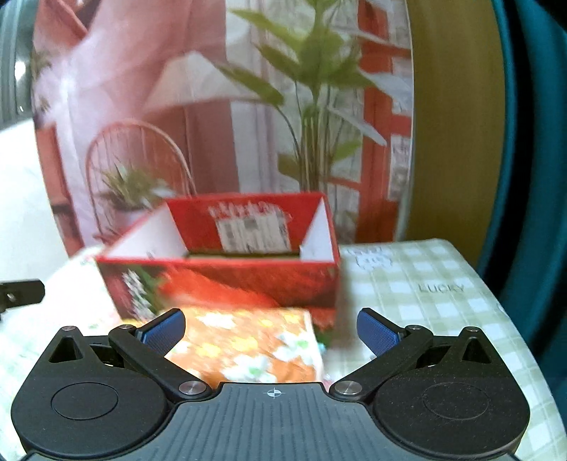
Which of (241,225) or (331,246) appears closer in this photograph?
(331,246)

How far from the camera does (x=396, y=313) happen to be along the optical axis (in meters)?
0.349

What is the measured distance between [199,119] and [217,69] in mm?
121

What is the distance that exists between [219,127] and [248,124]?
64mm

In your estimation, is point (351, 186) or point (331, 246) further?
point (351, 186)

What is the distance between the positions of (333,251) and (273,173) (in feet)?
1.193

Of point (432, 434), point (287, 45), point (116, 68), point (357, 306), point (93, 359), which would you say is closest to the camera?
point (432, 434)

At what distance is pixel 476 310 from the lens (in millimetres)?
316

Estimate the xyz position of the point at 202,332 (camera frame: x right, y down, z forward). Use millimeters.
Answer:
(-65, 80, 238)

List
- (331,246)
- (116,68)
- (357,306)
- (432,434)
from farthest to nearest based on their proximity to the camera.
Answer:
(116,68) → (357,306) → (331,246) → (432,434)

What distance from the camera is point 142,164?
1.947 ft

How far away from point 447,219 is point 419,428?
67.1 cm

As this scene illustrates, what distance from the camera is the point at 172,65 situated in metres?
0.462

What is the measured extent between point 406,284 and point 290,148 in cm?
36.7

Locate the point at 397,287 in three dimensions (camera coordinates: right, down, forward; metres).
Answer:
(0.208, 0.064, 0.401)

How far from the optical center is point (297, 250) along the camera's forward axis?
493 millimetres

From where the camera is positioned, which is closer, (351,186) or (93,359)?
(93,359)

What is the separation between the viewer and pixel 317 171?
57.1 centimetres

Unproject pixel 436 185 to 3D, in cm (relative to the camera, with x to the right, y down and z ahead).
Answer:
(38.9, -14.8, 52.6)

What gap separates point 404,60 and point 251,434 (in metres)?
0.600

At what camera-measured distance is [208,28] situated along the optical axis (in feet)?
1.350

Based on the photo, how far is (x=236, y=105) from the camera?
503 mm

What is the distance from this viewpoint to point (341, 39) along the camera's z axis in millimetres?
396
